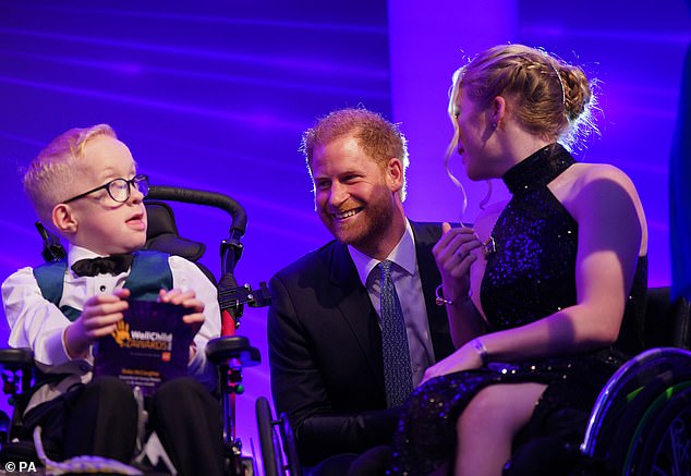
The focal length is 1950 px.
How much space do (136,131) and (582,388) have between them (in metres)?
5.65

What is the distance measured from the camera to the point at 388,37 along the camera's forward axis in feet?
33.2

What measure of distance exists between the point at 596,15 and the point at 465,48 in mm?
818

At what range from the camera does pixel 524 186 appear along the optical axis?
5203mm

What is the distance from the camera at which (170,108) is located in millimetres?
9922

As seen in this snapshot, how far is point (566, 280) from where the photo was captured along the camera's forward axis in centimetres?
487

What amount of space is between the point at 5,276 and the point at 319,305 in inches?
145

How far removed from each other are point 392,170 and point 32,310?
1539 mm

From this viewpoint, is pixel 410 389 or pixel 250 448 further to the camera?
pixel 250 448

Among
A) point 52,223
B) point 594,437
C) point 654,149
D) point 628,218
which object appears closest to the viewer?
point 594,437

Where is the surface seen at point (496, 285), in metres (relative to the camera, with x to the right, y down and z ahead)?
(0.40, 0.13, 5.15)

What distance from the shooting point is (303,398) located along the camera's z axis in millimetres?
5816

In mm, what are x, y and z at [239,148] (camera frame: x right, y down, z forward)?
(-544, -458, 10008)

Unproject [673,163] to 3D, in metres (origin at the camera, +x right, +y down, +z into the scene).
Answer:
(0.62, -0.14, 3.69)

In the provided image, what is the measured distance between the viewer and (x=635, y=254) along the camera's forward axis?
4660 mm

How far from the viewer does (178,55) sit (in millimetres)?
9969

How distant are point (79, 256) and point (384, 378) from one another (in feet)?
3.23

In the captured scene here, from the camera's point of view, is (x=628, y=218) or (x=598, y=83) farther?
(x=598, y=83)

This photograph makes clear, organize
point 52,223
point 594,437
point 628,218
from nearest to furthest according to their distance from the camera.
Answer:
point 594,437 < point 628,218 < point 52,223

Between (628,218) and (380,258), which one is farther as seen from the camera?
(380,258)

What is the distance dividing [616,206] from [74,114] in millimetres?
5392

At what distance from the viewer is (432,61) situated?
9203 millimetres

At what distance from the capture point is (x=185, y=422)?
4402 millimetres
